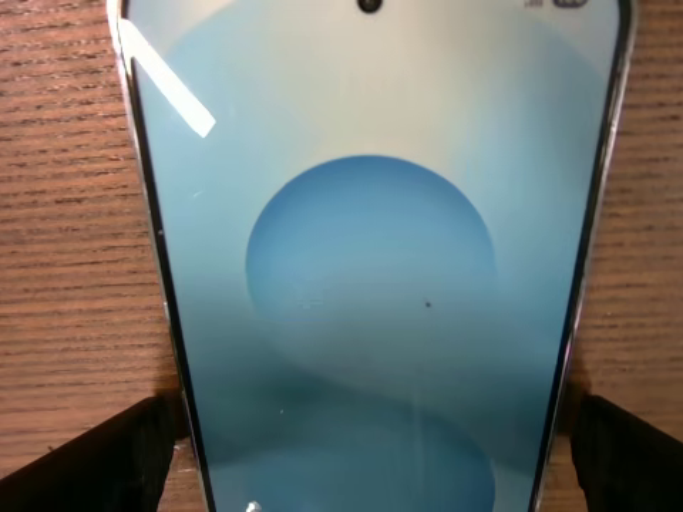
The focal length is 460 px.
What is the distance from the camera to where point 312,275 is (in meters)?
0.086

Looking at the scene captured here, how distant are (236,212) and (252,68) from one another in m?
0.024

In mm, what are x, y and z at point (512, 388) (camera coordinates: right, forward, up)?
(35, 93, -27)

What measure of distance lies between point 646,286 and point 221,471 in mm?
98

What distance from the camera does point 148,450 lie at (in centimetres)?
8.8

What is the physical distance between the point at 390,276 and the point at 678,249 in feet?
0.177

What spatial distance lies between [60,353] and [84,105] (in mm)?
50

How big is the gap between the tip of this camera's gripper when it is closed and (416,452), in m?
0.015

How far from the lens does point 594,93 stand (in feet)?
0.234

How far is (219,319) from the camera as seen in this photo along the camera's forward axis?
0.091 metres

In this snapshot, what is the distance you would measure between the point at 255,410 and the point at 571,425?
68 mm

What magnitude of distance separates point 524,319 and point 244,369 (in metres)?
0.056

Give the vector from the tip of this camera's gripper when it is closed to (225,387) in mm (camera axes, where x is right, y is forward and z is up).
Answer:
(-30, 2, 7)

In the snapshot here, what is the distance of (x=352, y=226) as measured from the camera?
8.2 centimetres

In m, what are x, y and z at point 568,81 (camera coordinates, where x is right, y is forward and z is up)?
(0.036, 0.071, 0.028)

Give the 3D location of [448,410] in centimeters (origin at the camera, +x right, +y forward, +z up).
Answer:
(2.3, 9.5, -3.3)

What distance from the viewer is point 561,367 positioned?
91 millimetres

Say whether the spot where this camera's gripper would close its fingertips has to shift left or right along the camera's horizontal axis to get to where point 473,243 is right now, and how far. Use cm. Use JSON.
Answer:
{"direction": "right", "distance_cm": 1.7}

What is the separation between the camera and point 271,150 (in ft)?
0.256

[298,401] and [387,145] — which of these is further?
[298,401]

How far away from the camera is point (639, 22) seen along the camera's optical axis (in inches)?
2.66

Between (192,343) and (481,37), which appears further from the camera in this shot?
(192,343)

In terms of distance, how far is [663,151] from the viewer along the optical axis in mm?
74
